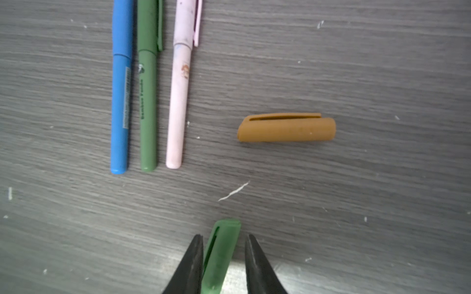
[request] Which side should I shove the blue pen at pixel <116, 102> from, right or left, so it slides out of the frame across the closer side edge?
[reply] Right.
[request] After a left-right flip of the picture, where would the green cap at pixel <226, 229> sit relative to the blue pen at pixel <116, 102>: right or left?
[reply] Left.
